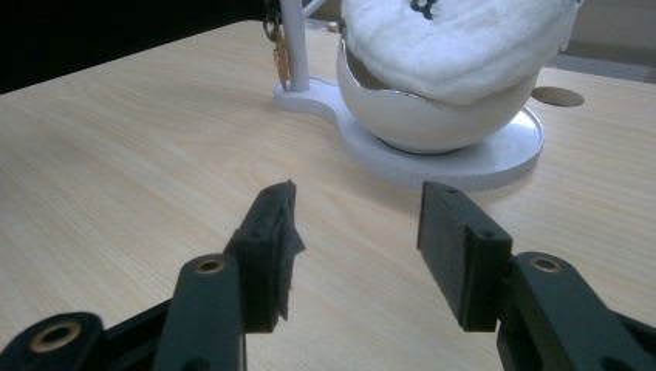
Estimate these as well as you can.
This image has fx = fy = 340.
The spot at pixel (515,71) sits 16.7 cm from the camera.
Measured from the camera, the farther of the spot at pixel (556,224) and the spot at pixel (525,146) is the spot at pixel (525,146).
A straight line from the spot at pixel (515,71) to the spot at pixel (525,146) would be 10.8 cm long.
Taking depth into account, the spot at pixel (509,113) and the spot at pixel (551,22) are 5.8 cm apart.
The scene depth at the spot at pixel (551,22) is 15.9 cm.
The depth gap between the spot at pixel (268,243) and the farther spot at pixel (218,16) is 68.4 cm.
